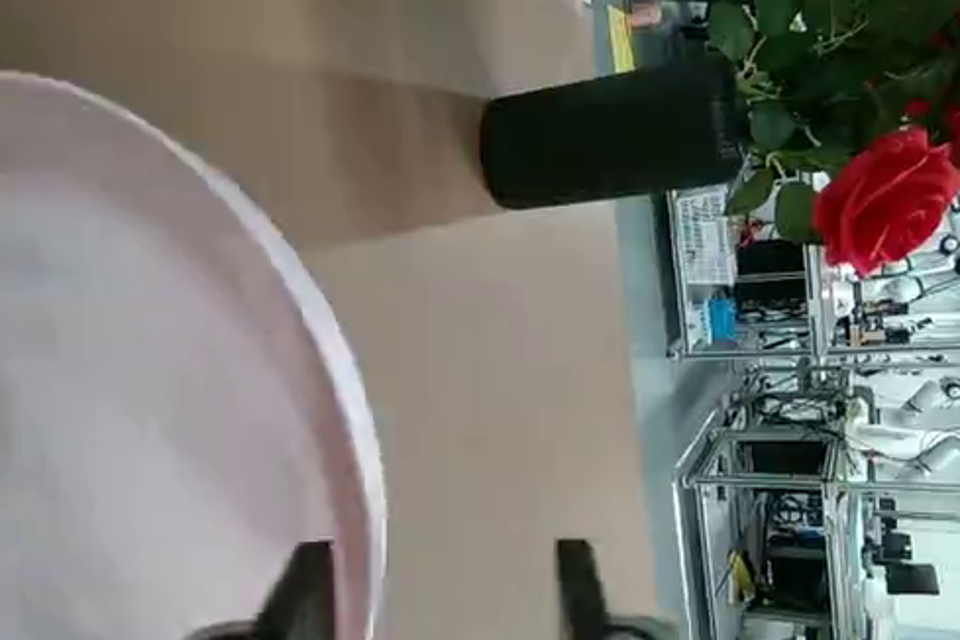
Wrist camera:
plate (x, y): (81,397)
